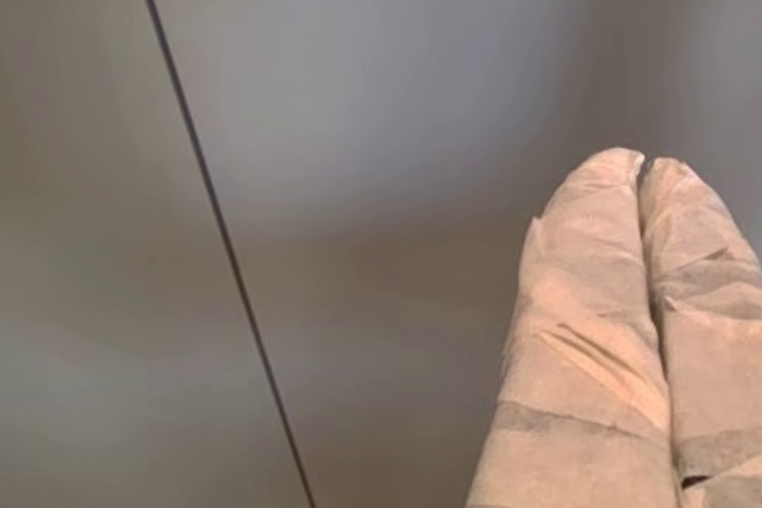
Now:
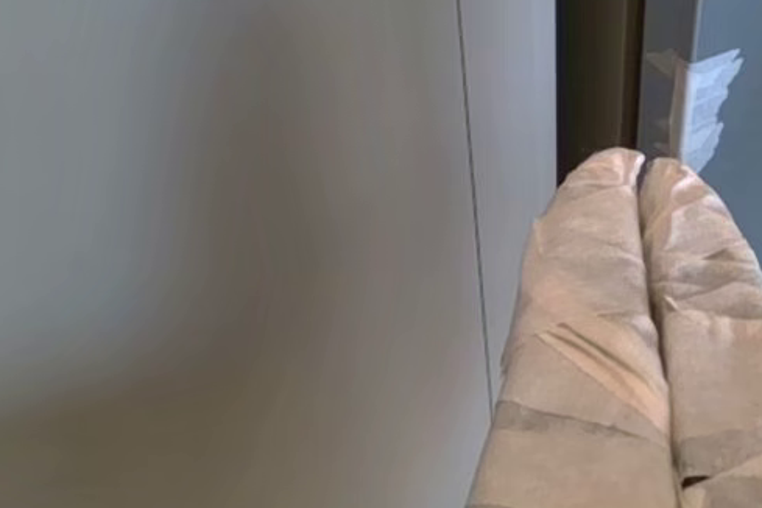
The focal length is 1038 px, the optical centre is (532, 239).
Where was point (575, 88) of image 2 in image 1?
out of view
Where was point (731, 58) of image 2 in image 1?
out of view
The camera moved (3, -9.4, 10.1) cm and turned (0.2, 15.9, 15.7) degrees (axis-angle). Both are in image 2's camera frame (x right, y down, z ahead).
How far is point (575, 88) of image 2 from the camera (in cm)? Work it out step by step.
Match in image 1: out of view, so can't triangulate
Depth ≈ 70.7 cm
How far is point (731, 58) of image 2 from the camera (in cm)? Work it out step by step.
Match in image 1: out of view, so can't triangulate
Depth ≈ 62.3 cm
